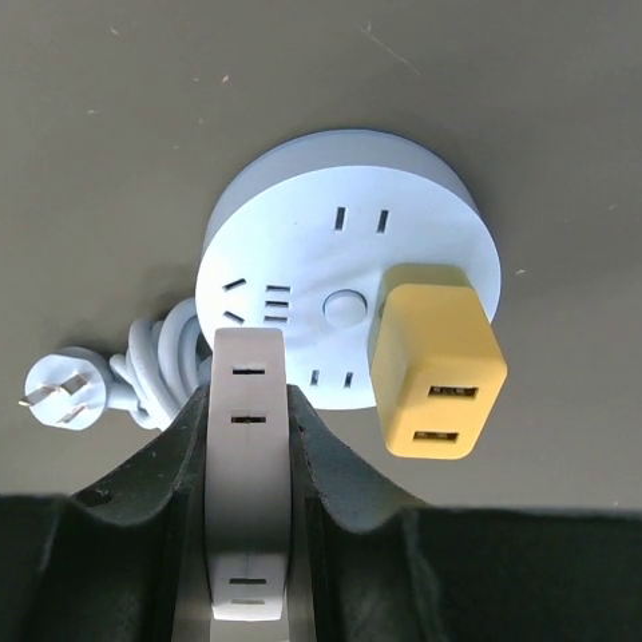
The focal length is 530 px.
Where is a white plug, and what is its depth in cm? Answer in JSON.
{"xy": [70, 387], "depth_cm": 22.9}
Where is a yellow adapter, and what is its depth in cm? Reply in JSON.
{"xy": [439, 368], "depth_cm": 13.3}
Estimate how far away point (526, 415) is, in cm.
24.9
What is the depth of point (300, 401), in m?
0.127
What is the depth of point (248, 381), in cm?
11.7
